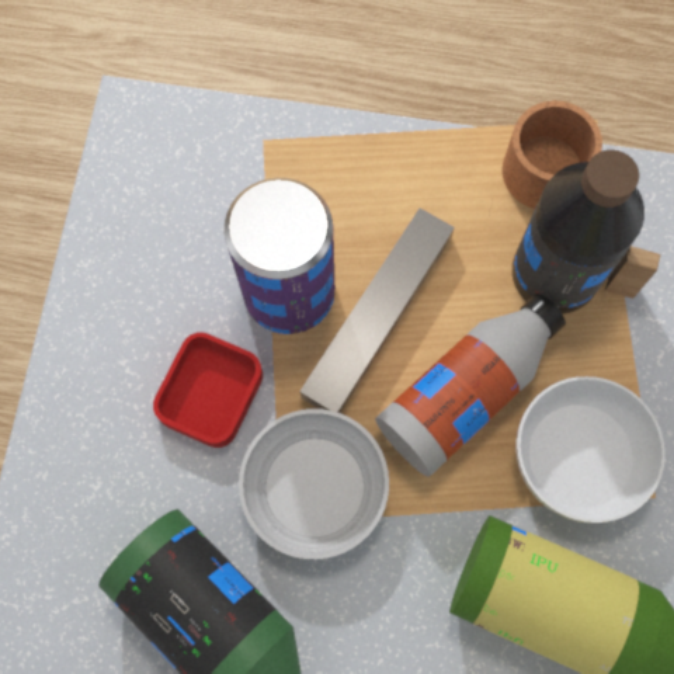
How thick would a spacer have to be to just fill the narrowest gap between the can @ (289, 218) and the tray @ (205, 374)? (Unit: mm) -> 23
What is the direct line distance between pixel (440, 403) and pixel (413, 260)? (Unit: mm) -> 116
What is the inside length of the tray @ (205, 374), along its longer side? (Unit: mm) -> 61
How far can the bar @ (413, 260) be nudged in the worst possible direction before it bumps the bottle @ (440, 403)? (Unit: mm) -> 25
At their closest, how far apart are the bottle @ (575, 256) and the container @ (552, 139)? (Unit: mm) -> 16
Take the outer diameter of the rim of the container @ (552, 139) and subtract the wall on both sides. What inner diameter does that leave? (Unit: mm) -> 53
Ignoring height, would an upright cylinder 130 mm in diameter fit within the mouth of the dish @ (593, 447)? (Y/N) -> N
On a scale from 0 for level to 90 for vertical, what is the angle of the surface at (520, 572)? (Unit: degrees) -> 7
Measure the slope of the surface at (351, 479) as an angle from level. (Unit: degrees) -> 0
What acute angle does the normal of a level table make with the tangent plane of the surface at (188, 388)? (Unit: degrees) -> 90
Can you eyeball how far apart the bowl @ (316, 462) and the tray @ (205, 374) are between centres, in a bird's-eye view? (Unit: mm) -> 99
